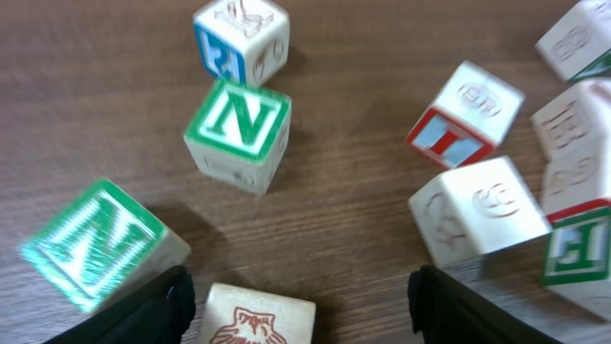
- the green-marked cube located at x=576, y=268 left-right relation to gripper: right
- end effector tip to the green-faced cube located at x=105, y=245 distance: 5.9 centimeters
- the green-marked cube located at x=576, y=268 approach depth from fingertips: 1.6 centimeters
